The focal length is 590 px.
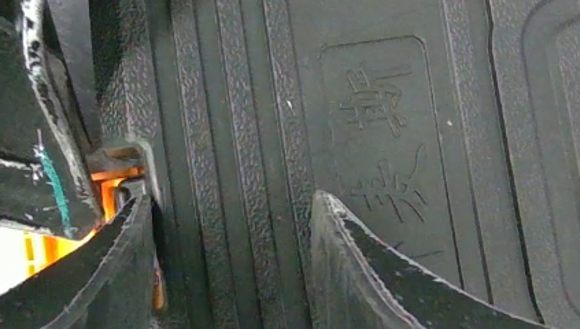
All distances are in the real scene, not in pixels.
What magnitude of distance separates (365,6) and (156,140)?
64mm

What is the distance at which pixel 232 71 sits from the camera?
0.15 metres

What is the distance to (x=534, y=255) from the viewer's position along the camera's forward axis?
6.48 inches

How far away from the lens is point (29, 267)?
7.96 inches

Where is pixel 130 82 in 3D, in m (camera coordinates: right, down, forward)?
(-0.040, -0.021, 0.145)

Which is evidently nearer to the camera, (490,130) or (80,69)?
(490,130)

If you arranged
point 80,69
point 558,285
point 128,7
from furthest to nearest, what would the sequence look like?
1. point 80,69
2. point 558,285
3. point 128,7

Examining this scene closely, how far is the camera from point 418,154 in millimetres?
157

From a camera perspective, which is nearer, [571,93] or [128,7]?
[128,7]

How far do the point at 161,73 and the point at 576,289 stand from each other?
0.411 feet

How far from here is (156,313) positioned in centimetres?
14.4

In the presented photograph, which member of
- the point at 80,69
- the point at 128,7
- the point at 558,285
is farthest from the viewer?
the point at 80,69

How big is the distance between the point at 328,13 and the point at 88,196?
8.3 centimetres

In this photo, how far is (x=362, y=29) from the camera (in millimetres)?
155

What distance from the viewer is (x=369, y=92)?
0.16m

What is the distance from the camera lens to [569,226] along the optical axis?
0.550 ft

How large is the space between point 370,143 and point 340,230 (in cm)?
4.6

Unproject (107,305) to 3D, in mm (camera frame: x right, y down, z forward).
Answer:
(-26, 20, 83)

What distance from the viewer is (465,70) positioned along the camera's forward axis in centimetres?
16.1

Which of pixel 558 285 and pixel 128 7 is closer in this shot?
pixel 128 7

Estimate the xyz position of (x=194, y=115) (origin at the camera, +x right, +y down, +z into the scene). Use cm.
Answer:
(-2.4, -1.2, 14.8)

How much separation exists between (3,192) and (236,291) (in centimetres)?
6.7

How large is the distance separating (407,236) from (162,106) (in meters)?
0.07
